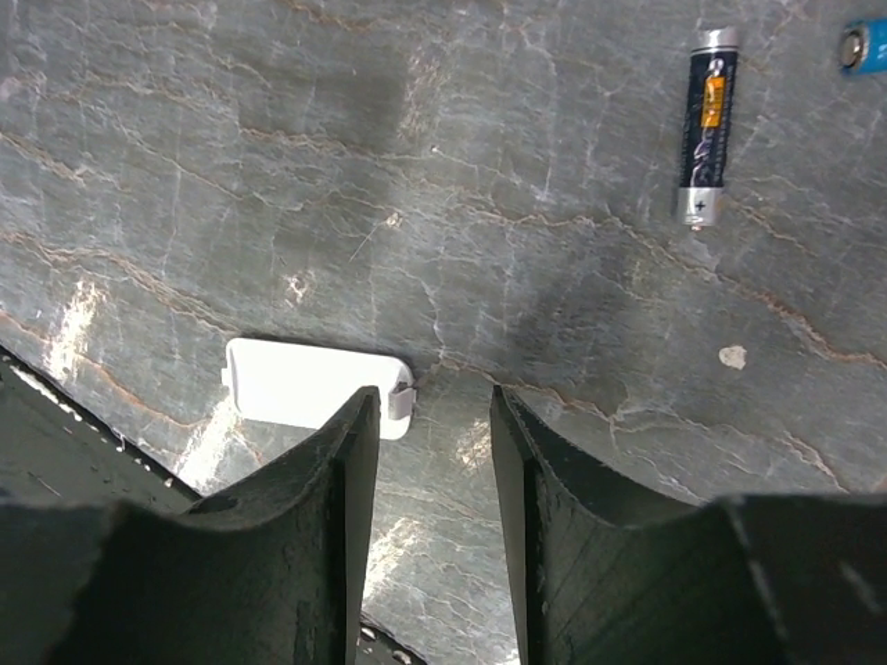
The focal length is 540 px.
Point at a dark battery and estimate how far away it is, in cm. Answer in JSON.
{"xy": [715, 56], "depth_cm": 11.6}
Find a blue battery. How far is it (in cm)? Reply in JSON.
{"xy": [864, 42], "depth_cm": 11.1}
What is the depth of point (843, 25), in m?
0.118
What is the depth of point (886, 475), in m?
0.143
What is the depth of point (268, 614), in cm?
5.9
